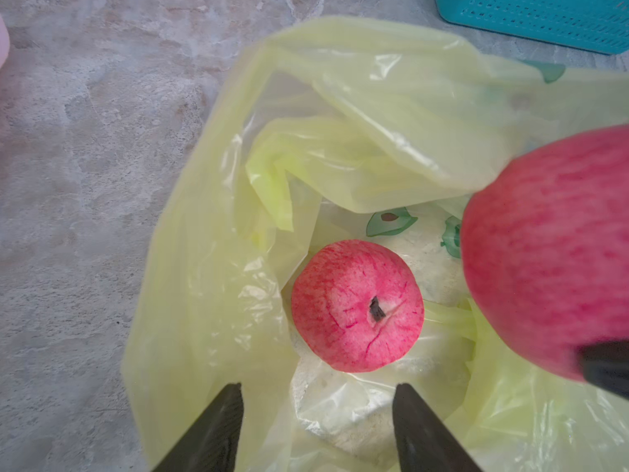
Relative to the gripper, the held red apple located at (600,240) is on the right.
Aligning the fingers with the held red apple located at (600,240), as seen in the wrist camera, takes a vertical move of 0.05 m up.
